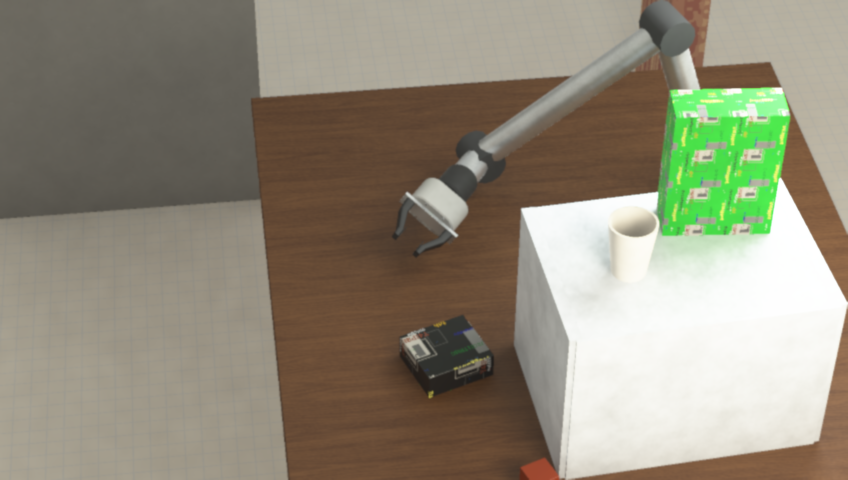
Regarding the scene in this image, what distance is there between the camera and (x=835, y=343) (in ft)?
8.463

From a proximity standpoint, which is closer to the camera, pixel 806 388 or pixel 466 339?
pixel 806 388

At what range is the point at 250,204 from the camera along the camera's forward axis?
4.129m

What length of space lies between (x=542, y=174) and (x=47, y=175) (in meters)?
1.314

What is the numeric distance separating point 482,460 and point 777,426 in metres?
0.413

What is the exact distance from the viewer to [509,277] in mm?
2961

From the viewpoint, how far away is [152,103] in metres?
3.934

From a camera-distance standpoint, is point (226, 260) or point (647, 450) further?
point (226, 260)

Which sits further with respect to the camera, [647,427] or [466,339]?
[466,339]

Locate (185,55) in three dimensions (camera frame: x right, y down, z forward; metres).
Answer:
(-0.481, -0.372, 3.867)

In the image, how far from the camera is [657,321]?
2505 millimetres

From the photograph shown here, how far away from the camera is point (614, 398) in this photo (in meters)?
2.559

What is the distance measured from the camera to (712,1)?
472.9cm

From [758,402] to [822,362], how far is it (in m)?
0.103

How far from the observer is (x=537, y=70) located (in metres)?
4.506

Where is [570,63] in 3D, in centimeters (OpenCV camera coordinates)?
(34.6, -41.7, 452.8)

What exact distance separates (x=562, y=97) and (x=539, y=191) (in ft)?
0.756
